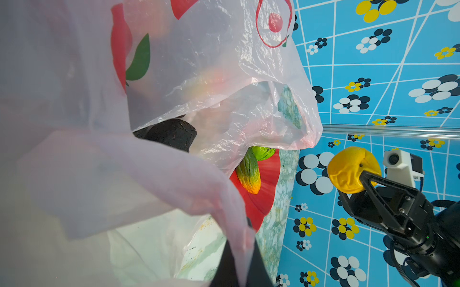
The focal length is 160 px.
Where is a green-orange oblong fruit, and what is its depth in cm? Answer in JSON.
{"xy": [248, 172], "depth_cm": 35.2}
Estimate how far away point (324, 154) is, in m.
0.857
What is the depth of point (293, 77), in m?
0.221
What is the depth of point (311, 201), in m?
0.785
